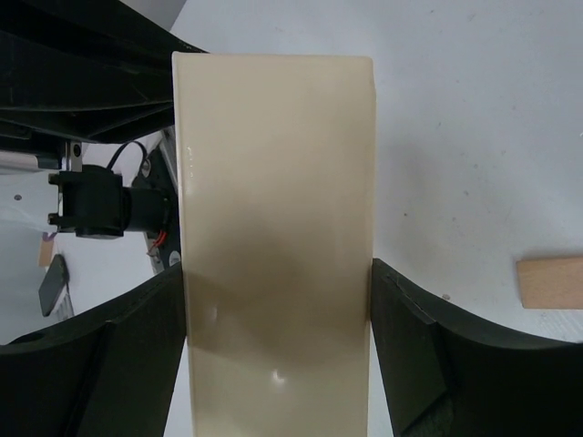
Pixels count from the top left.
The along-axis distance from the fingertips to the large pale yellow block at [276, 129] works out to 2.7 centimetres.
